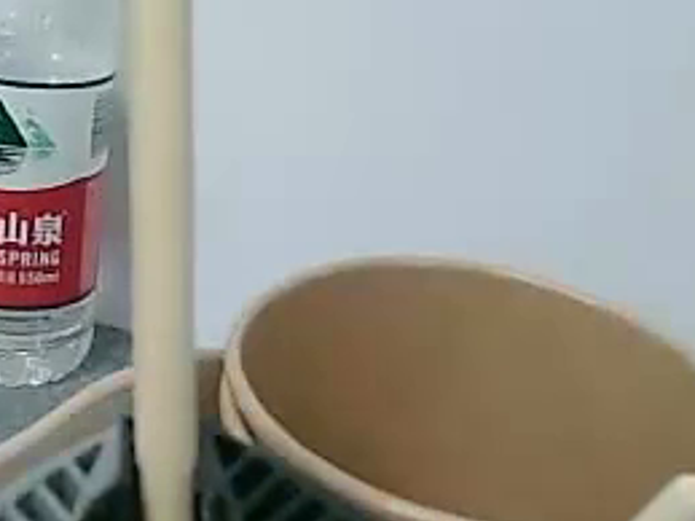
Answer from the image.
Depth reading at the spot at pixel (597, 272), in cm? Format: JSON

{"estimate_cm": 48.6}

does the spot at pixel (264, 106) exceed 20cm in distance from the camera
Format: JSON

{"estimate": true}

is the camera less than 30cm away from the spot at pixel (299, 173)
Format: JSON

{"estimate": false}

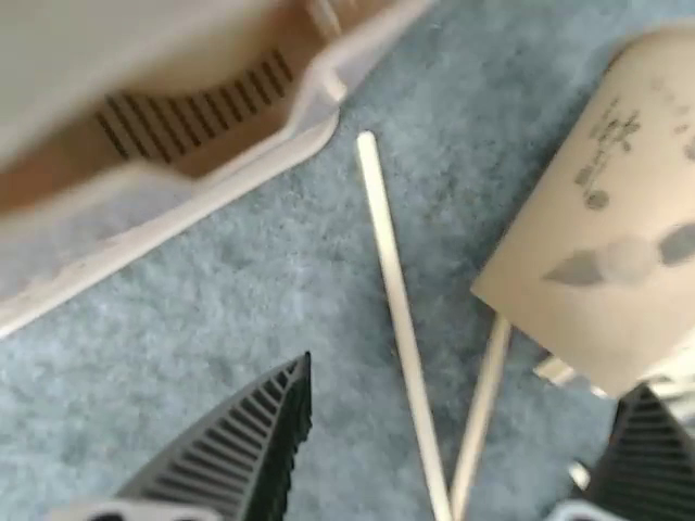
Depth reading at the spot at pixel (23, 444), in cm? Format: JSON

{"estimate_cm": 17.1}

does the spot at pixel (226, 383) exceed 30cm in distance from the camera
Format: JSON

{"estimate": false}

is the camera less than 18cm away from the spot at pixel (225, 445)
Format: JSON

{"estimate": true}

